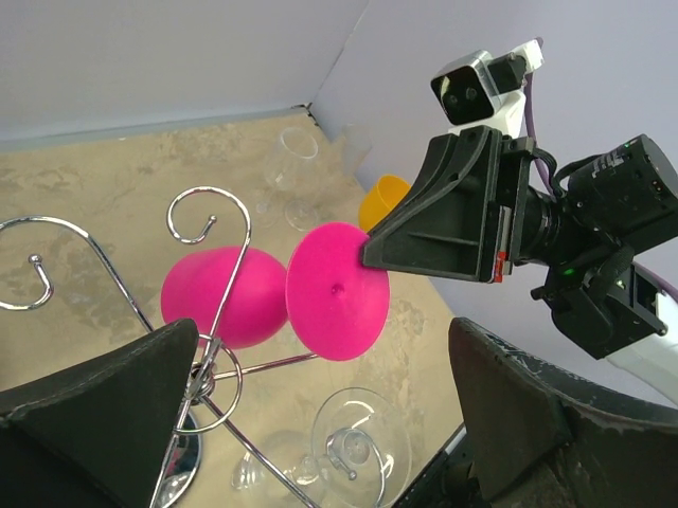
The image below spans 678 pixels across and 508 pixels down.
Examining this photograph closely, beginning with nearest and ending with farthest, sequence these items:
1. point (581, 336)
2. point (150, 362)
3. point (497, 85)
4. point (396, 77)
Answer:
point (150, 362), point (497, 85), point (581, 336), point (396, 77)

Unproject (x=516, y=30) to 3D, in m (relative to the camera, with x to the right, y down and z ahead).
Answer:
(0.272, -0.360, 0.645)

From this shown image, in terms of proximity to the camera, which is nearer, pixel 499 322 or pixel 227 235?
pixel 227 235

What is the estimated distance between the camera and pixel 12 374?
0.448 meters

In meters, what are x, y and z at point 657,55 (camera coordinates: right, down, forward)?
(0.419, -0.271, 0.546)

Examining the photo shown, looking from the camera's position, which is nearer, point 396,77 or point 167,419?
point 167,419

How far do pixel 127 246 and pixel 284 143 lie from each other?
318 millimetres

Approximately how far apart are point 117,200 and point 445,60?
23.60 inches

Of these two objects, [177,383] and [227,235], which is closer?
[177,383]

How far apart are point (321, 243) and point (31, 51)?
21.15 inches

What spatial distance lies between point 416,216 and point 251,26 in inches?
23.31

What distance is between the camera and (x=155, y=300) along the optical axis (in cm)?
56.4

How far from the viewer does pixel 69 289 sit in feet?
1.697

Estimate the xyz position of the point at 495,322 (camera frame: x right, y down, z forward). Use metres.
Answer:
(0.307, 0.131, 0.836)

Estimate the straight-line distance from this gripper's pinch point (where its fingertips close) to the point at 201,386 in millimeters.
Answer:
116

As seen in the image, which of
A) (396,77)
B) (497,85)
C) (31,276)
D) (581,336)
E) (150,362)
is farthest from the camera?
(396,77)

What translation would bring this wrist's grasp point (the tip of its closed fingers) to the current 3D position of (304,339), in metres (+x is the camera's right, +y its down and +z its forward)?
(-0.012, 0.016, 0.059)

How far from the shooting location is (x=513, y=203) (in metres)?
0.265

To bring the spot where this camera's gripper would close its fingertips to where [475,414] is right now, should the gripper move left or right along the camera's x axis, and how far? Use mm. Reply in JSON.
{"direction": "right", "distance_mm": 46}

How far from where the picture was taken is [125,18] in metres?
0.542

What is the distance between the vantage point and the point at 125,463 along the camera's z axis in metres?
0.097

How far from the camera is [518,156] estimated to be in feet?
0.862

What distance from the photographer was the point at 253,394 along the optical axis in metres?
0.567

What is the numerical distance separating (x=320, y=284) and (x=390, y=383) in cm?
51.9

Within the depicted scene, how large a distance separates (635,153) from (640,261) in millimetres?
421

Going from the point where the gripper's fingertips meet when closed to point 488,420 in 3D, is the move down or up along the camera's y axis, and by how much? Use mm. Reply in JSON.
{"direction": "down", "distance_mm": 18}

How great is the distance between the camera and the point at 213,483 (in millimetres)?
491
